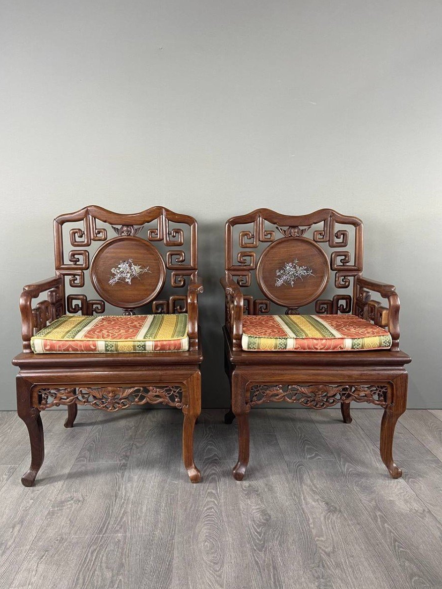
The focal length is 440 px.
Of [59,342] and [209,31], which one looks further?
[209,31]

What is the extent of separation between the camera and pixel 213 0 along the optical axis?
2.14m

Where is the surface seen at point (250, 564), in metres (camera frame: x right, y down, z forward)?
(0.08, 0.78, 1.27)

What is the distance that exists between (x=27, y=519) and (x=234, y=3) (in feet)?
7.78

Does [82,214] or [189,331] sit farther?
[82,214]

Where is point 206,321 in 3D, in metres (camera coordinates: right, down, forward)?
(-0.08, 0.14, 2.36)

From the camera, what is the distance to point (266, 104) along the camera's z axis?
2.21 meters

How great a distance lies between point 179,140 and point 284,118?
54 cm

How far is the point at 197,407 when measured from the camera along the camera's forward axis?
5.44 feet

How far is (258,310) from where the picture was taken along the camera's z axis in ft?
7.06

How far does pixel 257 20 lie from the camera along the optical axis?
2154mm

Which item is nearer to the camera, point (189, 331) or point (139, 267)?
point (189, 331)

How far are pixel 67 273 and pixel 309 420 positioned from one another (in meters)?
1.40

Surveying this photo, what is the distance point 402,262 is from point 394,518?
4.31 feet

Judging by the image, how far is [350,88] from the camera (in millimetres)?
2214

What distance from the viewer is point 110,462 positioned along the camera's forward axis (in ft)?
6.01

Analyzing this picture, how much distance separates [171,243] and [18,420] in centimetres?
121

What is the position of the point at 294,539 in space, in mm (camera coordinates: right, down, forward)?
(229, 764, 1378)

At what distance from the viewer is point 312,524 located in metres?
1.44

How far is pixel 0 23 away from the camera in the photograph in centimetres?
213

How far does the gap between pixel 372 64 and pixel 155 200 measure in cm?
127
